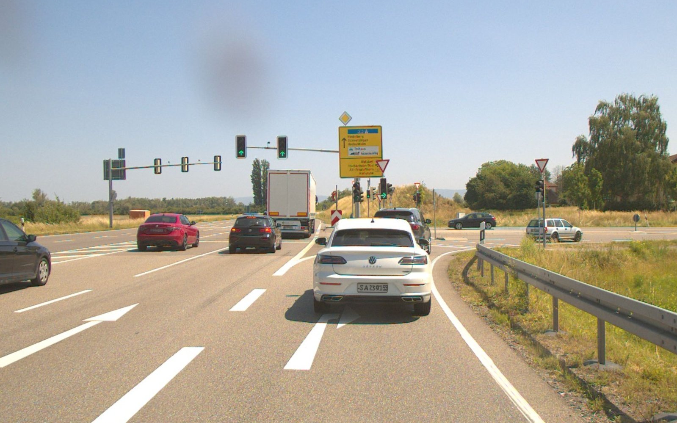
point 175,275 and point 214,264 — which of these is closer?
point 175,275

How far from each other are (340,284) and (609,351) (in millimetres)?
3742

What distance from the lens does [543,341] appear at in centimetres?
841

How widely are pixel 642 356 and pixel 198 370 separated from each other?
15.9ft

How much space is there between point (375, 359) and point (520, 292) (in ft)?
15.9

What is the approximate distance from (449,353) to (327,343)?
1.48 m

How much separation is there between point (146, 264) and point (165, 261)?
939 millimetres

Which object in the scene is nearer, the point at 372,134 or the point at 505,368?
the point at 505,368

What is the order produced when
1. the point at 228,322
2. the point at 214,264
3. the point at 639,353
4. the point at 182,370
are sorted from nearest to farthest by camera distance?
the point at 182,370 → the point at 639,353 → the point at 228,322 → the point at 214,264

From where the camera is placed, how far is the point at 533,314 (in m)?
10.4

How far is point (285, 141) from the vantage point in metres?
41.6

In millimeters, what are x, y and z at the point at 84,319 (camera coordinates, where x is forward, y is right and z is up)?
(10122, -3707, -1507)

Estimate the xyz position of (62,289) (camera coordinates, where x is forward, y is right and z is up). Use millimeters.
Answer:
(13990, -5567, -1506)

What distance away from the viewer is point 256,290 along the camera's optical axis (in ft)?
44.6

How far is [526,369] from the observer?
6.79 m

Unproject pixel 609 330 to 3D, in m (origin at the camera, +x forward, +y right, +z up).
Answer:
(7.23, 2.90, -1.21)

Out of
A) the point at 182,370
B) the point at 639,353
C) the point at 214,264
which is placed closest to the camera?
the point at 182,370

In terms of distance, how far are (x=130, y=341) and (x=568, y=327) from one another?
230 inches

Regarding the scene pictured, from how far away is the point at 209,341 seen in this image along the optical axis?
26.9 ft

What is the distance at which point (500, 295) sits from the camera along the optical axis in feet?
43.2

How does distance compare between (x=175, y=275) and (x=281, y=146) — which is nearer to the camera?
(x=175, y=275)

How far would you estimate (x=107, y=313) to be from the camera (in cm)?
1058

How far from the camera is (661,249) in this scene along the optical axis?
117 ft
